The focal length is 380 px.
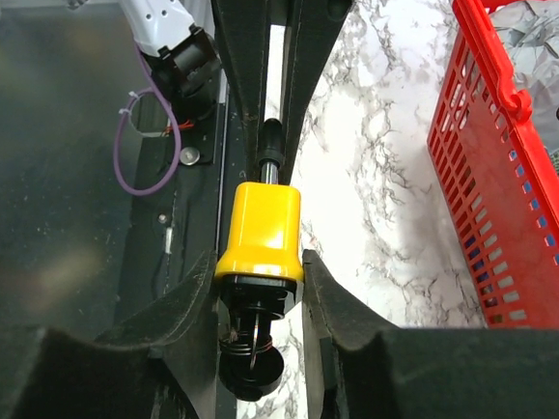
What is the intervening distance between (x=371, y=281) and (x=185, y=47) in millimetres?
367

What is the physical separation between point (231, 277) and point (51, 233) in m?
0.513

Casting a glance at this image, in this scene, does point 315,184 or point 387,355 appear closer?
point 387,355

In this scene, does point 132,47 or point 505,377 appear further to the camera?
point 132,47

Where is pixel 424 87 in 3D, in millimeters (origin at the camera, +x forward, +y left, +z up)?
(589, -226, 191)

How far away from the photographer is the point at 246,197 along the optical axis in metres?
0.126

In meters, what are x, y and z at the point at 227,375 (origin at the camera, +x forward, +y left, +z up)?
(0.120, 0.017, -0.053)

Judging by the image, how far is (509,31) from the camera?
34.8 cm

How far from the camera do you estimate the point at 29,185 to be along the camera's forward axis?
56.0cm

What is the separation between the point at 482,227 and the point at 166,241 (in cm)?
38.9

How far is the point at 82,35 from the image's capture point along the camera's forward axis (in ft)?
2.214

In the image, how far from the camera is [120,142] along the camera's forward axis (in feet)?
1.897

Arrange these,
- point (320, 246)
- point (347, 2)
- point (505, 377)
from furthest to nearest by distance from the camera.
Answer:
point (320, 246) > point (347, 2) > point (505, 377)

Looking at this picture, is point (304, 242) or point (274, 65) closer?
point (304, 242)

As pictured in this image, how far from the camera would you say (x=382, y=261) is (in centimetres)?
48.8

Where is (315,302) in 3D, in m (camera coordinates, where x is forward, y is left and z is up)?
(0.102, -0.010, -0.025)

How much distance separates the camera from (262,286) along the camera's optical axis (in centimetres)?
11.4

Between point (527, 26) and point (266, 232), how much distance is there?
0.366 meters

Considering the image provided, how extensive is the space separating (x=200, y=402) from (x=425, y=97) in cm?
58.4

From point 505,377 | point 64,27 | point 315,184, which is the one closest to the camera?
point 505,377

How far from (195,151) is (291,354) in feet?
1.026

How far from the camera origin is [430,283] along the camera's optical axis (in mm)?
473

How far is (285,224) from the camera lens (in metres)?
0.123
